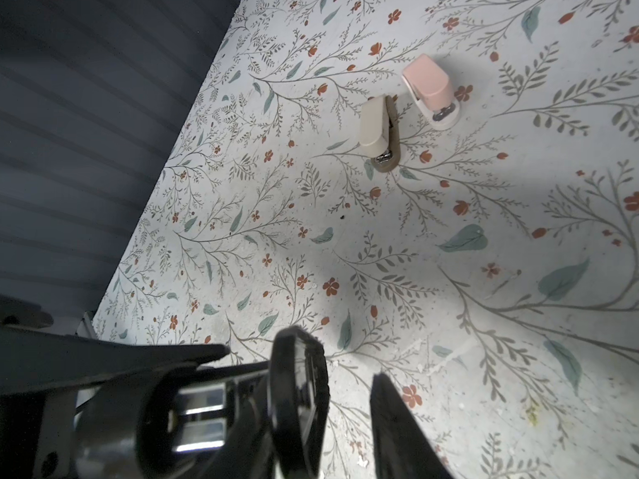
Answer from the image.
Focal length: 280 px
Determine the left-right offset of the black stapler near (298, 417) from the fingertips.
left 0.006 metres

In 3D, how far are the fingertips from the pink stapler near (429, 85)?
0.218 metres

